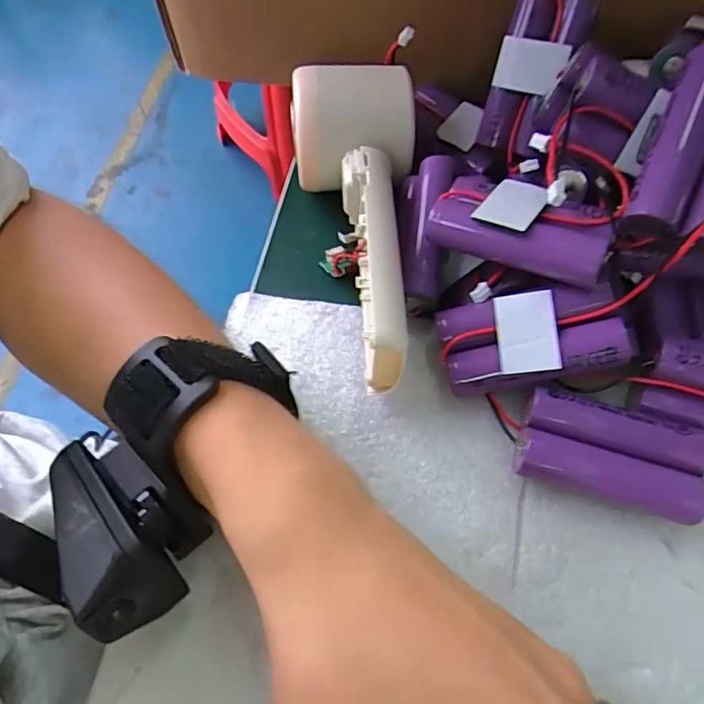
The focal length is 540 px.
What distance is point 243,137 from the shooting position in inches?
45.92

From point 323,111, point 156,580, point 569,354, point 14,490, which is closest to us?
point 156,580

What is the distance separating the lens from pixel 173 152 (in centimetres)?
131.9

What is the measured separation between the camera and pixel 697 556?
19.4 centimetres

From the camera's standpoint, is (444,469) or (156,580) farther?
(444,469)

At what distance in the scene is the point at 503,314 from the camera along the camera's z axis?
0.21m

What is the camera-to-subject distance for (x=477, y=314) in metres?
0.21

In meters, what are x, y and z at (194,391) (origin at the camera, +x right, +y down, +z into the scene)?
(-0.048, 0.012, 0.163)

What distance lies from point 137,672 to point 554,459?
0.539 ft

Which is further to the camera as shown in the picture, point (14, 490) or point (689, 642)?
point (14, 490)

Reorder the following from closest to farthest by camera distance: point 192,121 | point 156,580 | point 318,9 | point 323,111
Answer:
point 156,580 → point 323,111 → point 318,9 → point 192,121

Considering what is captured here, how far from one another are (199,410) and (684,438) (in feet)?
0.57

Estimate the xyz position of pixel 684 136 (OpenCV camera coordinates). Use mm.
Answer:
(116, -75, 187)

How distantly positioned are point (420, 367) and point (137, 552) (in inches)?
5.01

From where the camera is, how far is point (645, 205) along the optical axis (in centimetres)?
18.4

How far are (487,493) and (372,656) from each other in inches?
3.79

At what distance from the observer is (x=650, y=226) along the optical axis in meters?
0.19

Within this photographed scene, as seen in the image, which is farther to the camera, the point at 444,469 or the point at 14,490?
the point at 14,490

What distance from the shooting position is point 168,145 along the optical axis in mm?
1312

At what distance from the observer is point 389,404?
222 mm

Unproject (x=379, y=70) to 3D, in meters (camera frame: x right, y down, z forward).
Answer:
(0.013, -0.133, 0.253)

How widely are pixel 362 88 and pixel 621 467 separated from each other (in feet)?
0.65

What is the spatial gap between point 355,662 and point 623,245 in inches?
6.89
